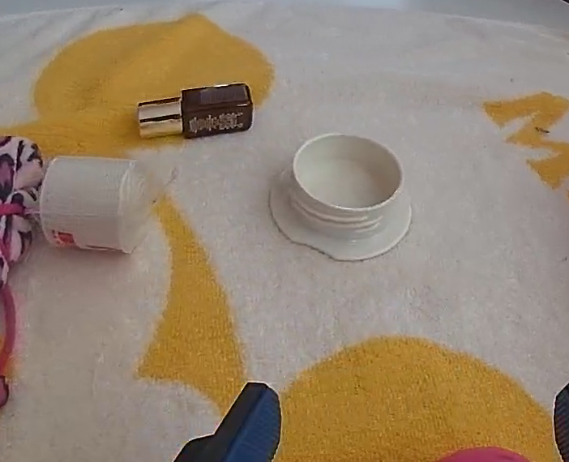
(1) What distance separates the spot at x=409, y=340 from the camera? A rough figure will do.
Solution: ~19 cm
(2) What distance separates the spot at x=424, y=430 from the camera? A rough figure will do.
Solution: ~17 cm
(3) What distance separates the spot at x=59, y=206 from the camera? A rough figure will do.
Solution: ~18 cm
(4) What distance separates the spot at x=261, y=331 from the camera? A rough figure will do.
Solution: ~19 cm
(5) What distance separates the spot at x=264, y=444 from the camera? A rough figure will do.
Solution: ~11 cm
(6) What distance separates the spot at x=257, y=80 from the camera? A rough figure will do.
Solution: ~29 cm
